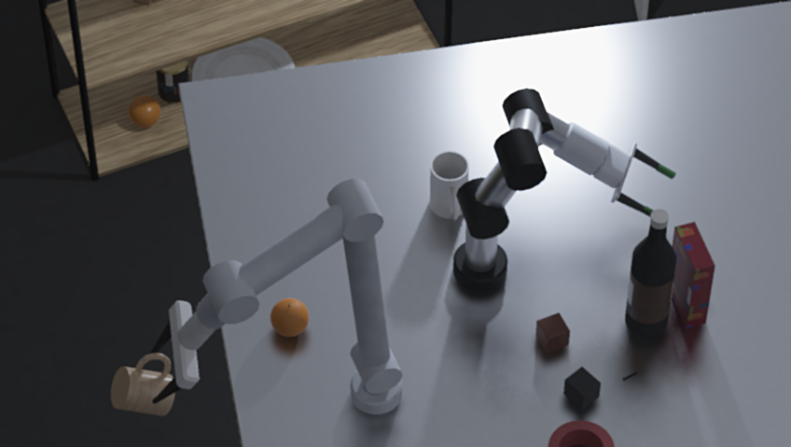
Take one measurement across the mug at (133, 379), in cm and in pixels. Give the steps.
Physical span ≈ 8.6 cm
Edge pixels: (114, 377), (165, 385)
Span in the image = sqrt((165 - 114)^2 + (385 - 377)^2) = 52 px
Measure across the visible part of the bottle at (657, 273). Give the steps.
Physical span ≈ 7.3 cm
Edge pixels: (631, 270), (673, 275)
Span in the image = sqrt((673 - 631)^2 + (275 - 270)^2) = 42 px
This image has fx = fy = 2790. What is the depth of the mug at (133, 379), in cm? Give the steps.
Depth = focal length * physical span / span in the image = 2790 * 8.6 / 52 = 461.4 cm
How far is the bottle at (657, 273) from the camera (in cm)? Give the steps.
Depth = focal length * physical span / span in the image = 2790 * 7.3 / 42 = 484.9 cm
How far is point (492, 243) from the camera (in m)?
4.87
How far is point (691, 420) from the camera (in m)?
4.78
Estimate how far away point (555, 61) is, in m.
5.26
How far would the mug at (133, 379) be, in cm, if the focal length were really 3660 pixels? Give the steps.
Depth = focal length * physical span / span in the image = 3660 * 8.6 / 52 = 605.3 cm
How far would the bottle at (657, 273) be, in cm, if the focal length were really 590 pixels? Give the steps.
Depth = focal length * physical span / span in the image = 590 * 7.3 / 42 = 102.5 cm
